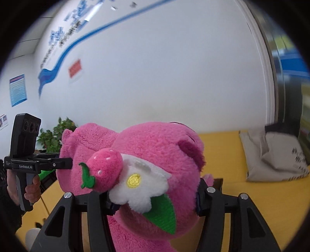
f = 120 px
1. Which one's nearer, the green potted plant at 52,138 or point 194,40?
point 194,40
2. How far off is point 192,154 from whoever took this picture?
9.2 cm
3. the depth at point 127,206?
7.4 cm
4. Give the depth of point 201,187 relative to the camera.
8.4 cm
